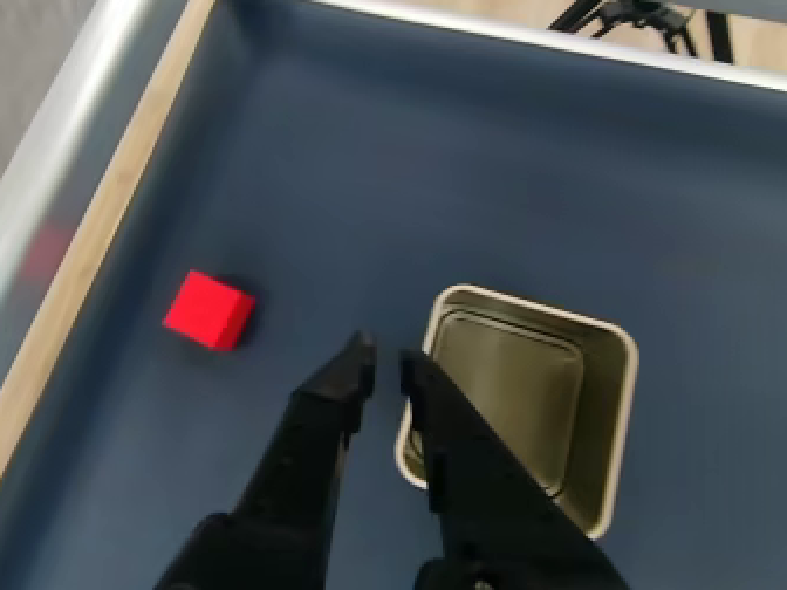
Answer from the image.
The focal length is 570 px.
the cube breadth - 3.7cm
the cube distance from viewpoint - 27.6cm
